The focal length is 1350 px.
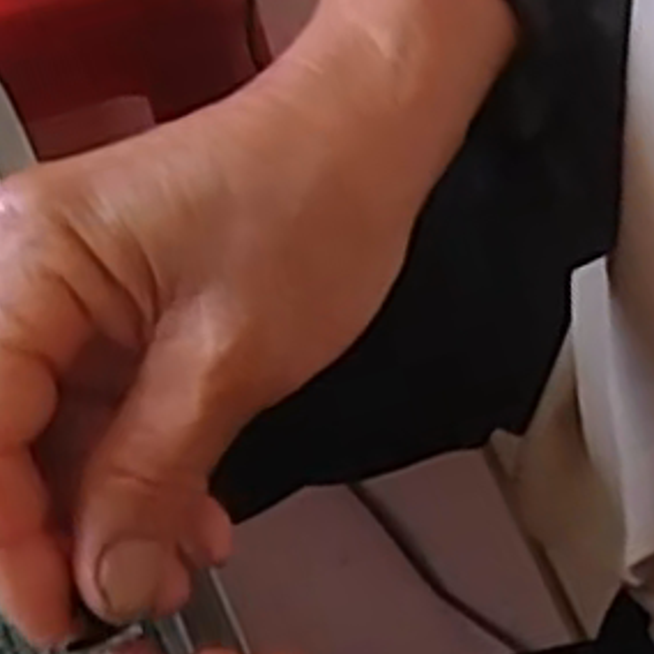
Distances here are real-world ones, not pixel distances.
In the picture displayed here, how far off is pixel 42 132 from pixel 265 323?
477 mm

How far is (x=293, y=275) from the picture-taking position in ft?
0.802

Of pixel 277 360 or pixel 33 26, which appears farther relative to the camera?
pixel 33 26

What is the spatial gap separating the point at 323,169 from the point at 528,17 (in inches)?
2.61

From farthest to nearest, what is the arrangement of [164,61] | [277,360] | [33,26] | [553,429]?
[164,61]
[33,26]
[553,429]
[277,360]

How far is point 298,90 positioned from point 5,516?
0.096 metres

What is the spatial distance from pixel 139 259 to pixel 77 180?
0.020 m

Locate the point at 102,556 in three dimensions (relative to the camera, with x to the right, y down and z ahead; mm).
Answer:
(-42, 42, 251)

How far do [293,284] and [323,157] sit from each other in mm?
24

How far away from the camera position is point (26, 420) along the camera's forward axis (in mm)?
243

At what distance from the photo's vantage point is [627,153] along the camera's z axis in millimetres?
299

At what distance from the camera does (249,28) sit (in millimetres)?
686

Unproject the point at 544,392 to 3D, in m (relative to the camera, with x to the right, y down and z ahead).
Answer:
(0.072, 0.022, 0.447)

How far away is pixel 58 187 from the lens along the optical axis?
0.246m

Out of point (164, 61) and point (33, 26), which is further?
point (164, 61)

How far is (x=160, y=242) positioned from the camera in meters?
0.241

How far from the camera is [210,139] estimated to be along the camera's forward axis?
0.816 feet

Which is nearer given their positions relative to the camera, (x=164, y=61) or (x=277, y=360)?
(x=277, y=360)

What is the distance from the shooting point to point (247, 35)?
0.687 m

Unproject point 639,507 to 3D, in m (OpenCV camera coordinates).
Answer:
(0.081, 0.047, 0.352)

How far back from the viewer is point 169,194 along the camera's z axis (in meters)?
0.244

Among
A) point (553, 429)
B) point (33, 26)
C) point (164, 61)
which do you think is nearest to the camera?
point (553, 429)

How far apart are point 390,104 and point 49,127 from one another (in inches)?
18.28
